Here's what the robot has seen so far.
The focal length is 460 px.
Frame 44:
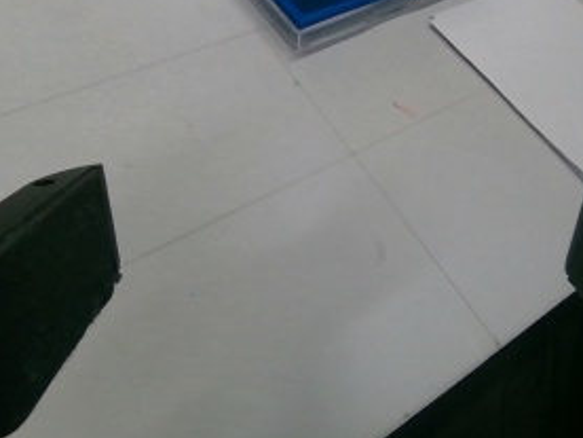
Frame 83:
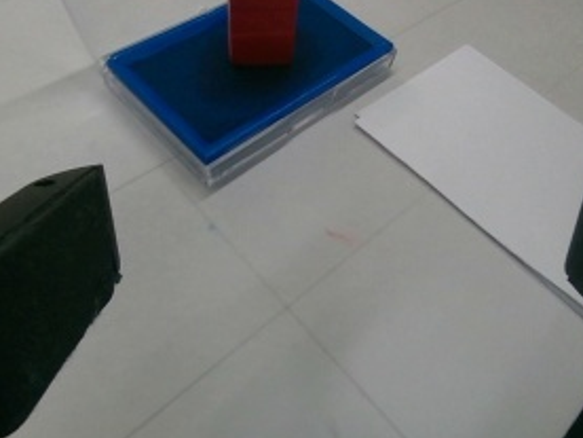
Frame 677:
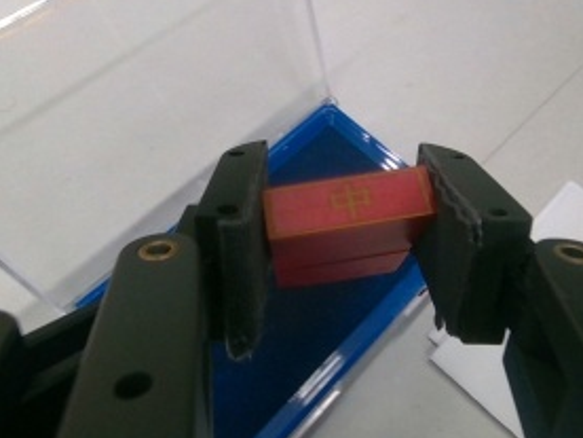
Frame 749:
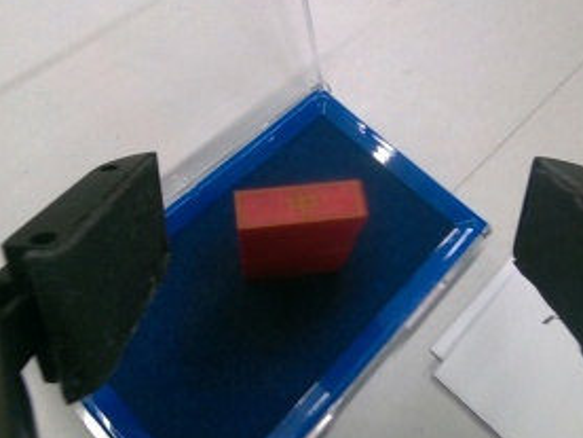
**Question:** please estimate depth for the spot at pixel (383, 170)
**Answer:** Close to 16.9 cm.

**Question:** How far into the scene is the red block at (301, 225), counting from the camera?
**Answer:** Roughly 11.4 cm.

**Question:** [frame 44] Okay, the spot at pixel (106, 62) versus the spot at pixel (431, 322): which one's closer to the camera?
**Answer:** Pretty sure it's the spot at pixel (431, 322).

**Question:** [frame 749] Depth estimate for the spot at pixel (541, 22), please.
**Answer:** About 22.8 cm.

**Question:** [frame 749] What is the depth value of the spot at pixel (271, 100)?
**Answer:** Depth: 19.8 cm.

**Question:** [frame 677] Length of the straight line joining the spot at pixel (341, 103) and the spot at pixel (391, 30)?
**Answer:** Somewhere around 5.7 cm.

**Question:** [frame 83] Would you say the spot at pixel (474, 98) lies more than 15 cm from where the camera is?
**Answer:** yes

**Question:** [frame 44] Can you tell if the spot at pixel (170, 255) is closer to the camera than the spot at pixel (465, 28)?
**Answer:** yes

